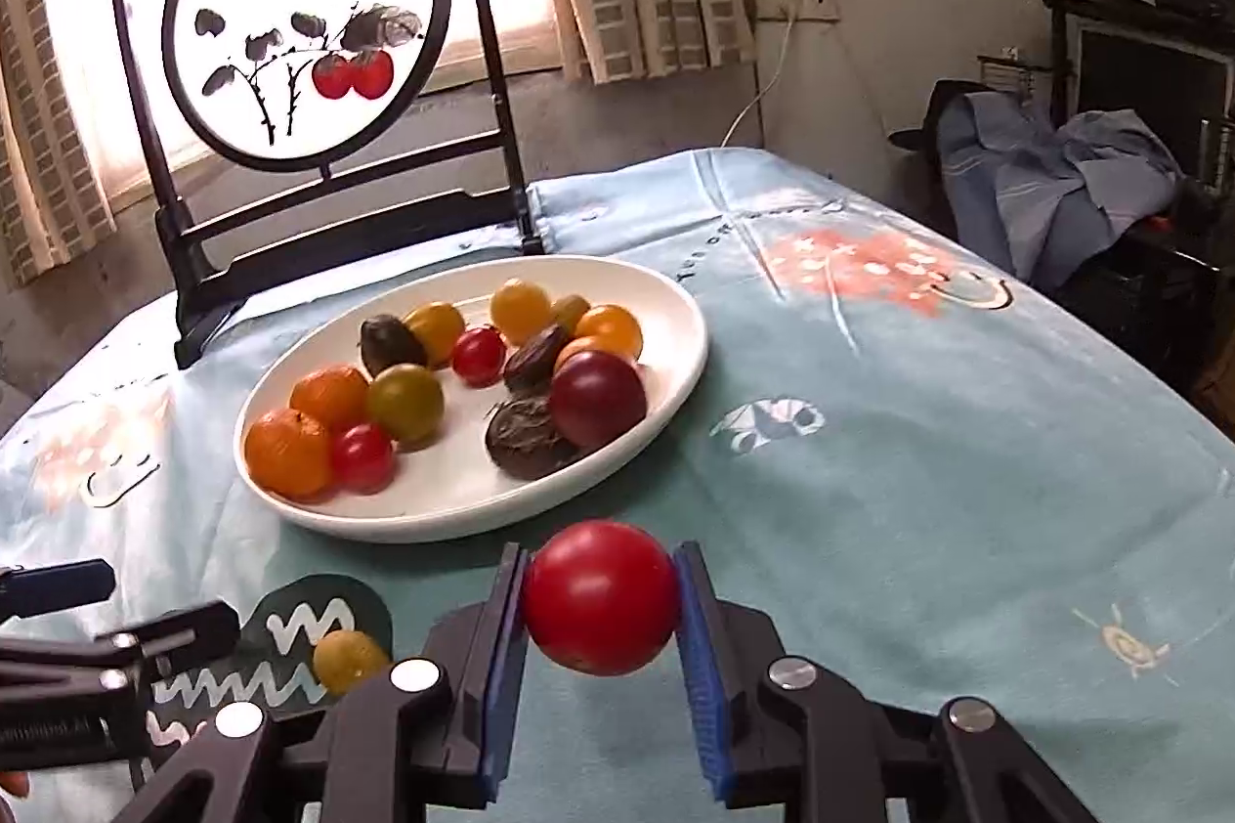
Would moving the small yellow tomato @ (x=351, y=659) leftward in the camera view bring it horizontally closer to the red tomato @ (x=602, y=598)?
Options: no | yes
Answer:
no
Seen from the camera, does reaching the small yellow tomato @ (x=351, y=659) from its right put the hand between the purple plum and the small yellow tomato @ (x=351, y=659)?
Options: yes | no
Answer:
yes
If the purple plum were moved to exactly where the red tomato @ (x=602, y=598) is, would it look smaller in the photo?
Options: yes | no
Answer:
no
